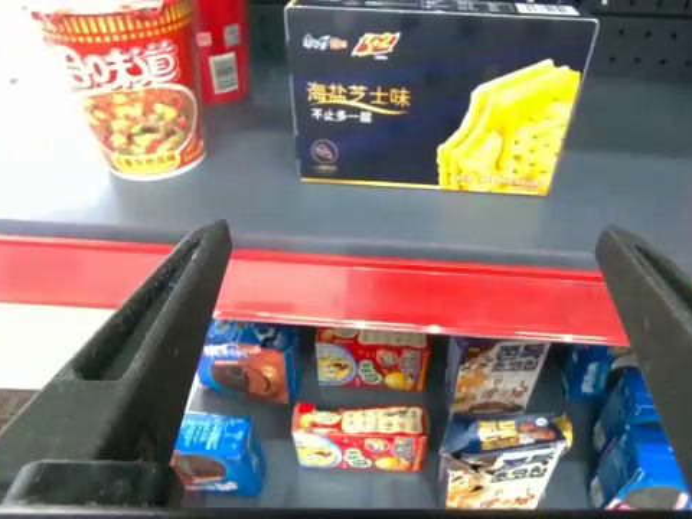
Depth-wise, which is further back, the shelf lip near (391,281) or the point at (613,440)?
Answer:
the point at (613,440)
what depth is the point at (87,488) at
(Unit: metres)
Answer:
0.063 metres
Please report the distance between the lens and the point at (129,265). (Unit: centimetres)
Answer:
26.2 centimetres
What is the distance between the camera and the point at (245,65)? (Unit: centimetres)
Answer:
38.5 centimetres
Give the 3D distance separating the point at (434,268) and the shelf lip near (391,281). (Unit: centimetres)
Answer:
2.3 centimetres
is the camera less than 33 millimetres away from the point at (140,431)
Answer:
no
